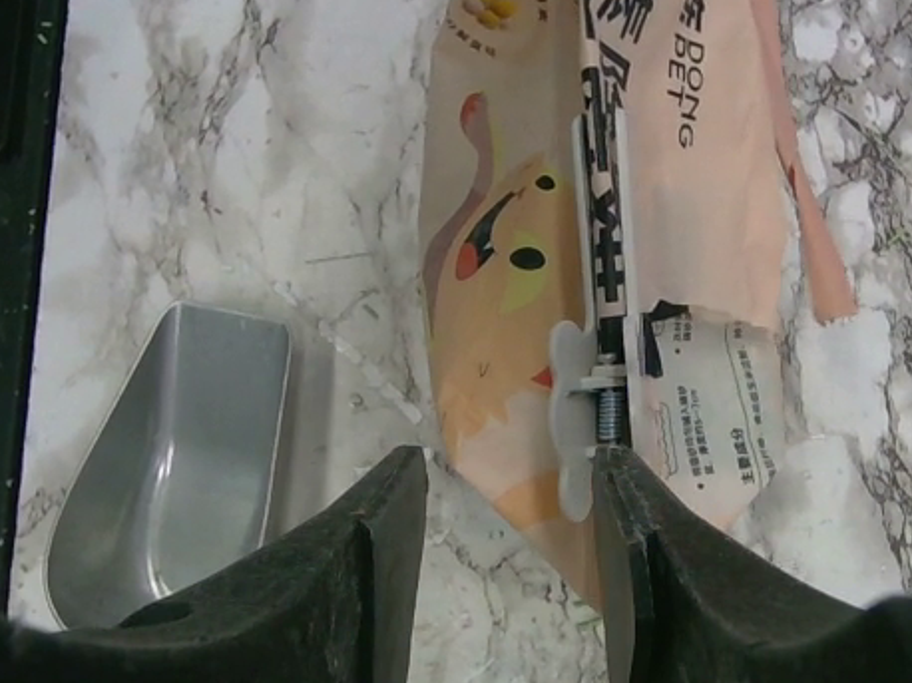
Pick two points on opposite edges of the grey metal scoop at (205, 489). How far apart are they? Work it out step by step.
Real span: about 7.2 cm
Endpoints: (97, 439), (265, 518)
Span in the image = sqrt((265 - 97)^2 + (518 - 439)^2) = 186 px
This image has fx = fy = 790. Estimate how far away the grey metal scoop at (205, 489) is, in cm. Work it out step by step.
Depth = focal length * real span / span in the image = 790 * 7.2 / 186 = 30.6 cm
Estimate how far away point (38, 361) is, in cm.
34.4
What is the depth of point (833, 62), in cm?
36.2
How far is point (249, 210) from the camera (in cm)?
35.5
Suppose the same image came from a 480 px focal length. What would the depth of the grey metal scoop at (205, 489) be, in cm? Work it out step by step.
Depth = focal length * real span / span in the image = 480 * 7.2 / 186 = 18.6 cm
